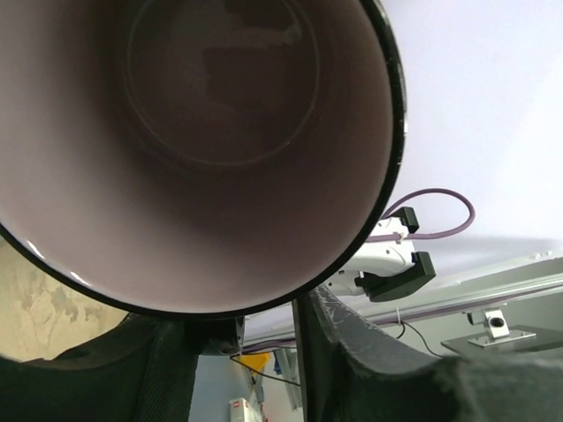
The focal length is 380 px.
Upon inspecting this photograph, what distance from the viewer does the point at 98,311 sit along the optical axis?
0.494m

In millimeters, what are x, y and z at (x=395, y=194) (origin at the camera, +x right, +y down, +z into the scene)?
(265, -38, 887)

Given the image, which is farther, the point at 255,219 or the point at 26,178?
the point at 255,219

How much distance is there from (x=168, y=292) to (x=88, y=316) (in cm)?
45.3

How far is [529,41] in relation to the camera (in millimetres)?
790

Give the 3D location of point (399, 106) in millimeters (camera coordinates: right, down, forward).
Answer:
(22, -19, 70)

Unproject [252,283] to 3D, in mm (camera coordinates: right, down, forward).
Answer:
(-7, 18, 96)

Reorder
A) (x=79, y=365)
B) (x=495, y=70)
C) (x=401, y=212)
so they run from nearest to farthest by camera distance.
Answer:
1. (x=79, y=365)
2. (x=401, y=212)
3. (x=495, y=70)

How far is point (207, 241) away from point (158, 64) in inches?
2.58

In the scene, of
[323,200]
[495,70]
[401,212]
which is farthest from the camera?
[495,70]

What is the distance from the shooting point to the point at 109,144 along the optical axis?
11.8 centimetres

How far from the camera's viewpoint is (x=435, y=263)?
3.121ft

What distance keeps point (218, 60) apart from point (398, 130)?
0.273 ft

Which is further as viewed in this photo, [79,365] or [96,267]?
[96,267]

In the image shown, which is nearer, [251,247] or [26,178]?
[26,178]

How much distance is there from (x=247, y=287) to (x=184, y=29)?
8.9cm

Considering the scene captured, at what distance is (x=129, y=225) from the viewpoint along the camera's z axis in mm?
106

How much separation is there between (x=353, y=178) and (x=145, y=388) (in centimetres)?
6.5

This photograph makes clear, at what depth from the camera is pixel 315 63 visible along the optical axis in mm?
134

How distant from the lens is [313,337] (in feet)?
0.297

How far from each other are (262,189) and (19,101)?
0.075m

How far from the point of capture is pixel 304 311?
4.38 inches

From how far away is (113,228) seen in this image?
0.102m
